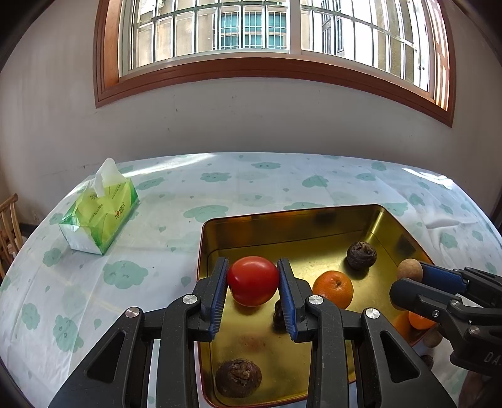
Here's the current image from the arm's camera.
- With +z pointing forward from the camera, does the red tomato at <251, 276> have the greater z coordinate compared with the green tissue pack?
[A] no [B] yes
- [A] no
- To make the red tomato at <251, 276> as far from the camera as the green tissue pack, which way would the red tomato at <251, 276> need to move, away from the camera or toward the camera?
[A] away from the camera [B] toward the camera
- [A] away from the camera
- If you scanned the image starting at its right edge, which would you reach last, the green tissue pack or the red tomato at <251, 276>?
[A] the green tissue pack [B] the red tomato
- [A] the green tissue pack
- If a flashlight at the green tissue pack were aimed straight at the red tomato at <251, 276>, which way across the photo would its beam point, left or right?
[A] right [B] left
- [A] right
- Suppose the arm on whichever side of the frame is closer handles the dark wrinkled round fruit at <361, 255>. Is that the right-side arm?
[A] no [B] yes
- [B] yes
